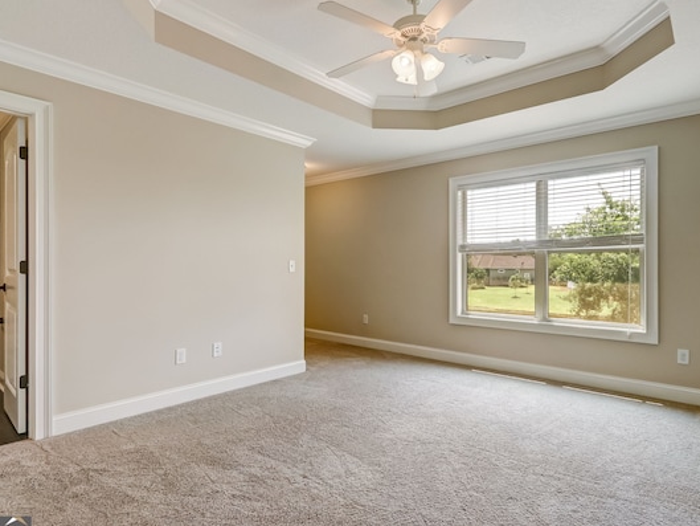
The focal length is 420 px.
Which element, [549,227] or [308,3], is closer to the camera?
[308,3]

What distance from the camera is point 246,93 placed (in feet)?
10.8

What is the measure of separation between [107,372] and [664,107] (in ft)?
16.0

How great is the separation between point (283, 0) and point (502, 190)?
304cm

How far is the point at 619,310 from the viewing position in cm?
382

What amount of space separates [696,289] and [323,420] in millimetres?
3209

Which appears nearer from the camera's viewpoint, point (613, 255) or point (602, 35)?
point (602, 35)

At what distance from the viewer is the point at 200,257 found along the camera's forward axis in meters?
3.71

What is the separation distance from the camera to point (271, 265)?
170 inches

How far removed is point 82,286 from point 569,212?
167 inches

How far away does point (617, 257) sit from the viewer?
382 centimetres

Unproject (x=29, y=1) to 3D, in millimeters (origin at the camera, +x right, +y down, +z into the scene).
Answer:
(-1623, -1326, 2221)

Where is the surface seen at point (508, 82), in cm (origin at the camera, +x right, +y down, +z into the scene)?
(136, -154, 353)

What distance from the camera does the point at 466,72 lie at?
3406 mm

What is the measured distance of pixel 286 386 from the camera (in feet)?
13.1

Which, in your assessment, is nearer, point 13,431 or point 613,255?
point 13,431

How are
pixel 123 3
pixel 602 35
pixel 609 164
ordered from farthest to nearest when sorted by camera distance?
pixel 609 164 → pixel 602 35 → pixel 123 3

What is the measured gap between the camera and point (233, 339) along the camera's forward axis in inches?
156

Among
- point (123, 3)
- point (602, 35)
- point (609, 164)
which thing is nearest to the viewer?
point (123, 3)

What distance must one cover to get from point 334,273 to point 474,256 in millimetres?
2172

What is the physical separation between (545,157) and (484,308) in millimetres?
1765

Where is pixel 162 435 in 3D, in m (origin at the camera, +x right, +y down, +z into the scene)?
(-1.24, 1.15, 2.87)

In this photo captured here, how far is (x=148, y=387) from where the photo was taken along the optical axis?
337 centimetres
